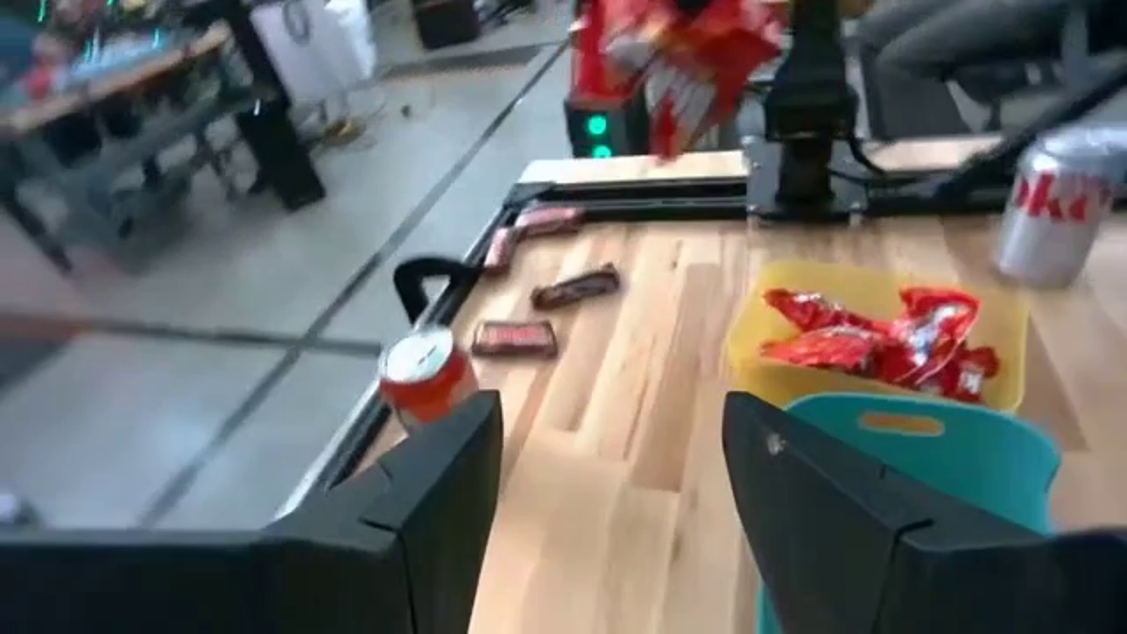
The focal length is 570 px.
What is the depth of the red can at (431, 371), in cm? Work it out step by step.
Physical span ~ 6.2 cm
Endpoints: (388, 402), (462, 351)
Span in the image = sqrt((462 - 388)**2 + (402 - 351)**2) = 90 px
Depth = focal length * physical span / span in the image = 570 * 6.2 / 90 = 39.3 cm
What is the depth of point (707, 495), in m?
0.412
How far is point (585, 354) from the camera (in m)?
0.552
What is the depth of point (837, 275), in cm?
47.7
